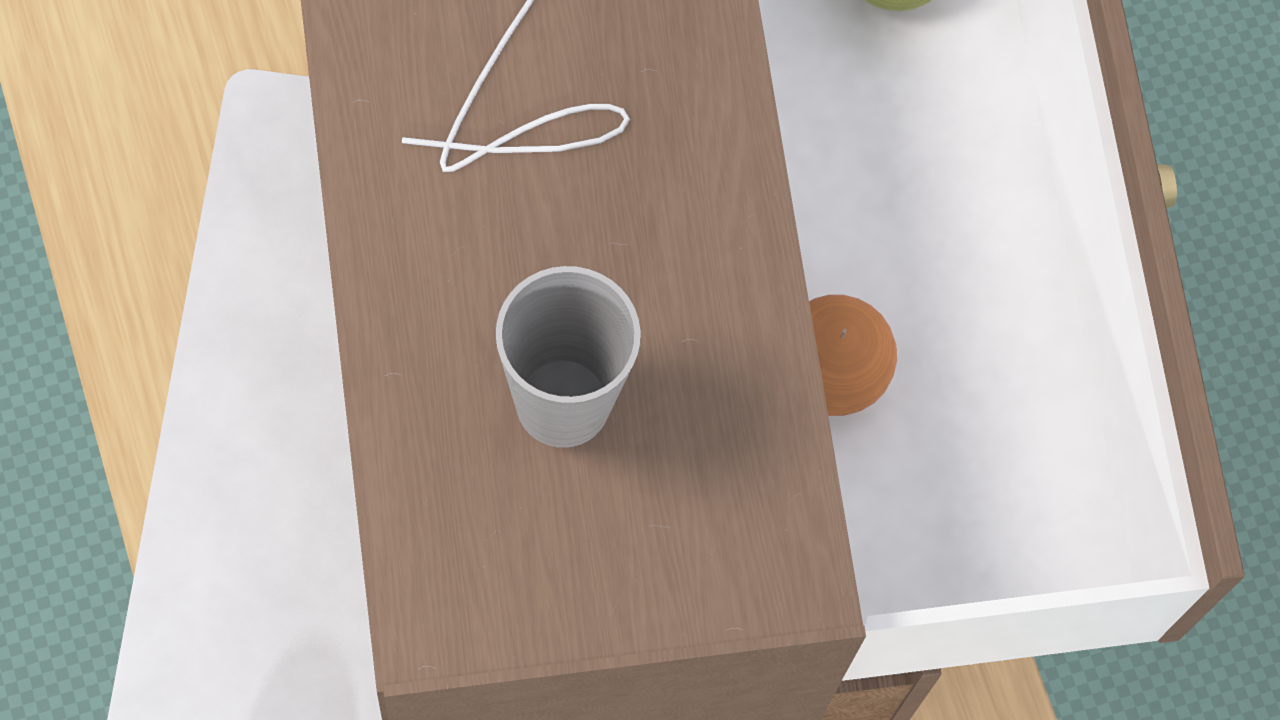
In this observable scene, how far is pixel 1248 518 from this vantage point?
2757 millimetres

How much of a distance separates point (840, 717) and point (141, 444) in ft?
1.57

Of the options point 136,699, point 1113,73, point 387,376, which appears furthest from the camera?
point 136,699

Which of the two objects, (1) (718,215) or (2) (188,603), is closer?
(1) (718,215)

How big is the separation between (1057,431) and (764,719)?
242mm

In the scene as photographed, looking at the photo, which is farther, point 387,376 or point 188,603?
point 188,603

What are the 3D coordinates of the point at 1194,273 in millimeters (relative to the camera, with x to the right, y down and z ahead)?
(567, -89, 2839)

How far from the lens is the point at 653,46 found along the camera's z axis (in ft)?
5.02

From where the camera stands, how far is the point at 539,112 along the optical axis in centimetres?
151.3

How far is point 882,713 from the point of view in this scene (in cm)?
169.5

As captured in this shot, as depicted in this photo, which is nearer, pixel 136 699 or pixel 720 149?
pixel 720 149

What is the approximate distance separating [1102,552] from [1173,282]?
7.34 inches

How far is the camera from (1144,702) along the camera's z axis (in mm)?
2691

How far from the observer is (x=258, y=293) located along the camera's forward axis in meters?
1.81

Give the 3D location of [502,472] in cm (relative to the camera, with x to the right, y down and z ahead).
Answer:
(-7.2, 5.9, 144.5)

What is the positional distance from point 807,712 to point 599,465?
24.3 centimetres

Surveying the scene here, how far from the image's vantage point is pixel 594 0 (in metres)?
1.54

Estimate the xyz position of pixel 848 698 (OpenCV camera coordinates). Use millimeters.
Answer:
(123, 199, 1634)

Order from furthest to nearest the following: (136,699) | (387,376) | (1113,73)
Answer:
1. (136,699)
2. (1113,73)
3. (387,376)

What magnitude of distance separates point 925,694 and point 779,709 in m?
0.11

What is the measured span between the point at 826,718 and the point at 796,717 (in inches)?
3.07

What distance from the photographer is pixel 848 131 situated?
1689 mm

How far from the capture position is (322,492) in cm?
177.2
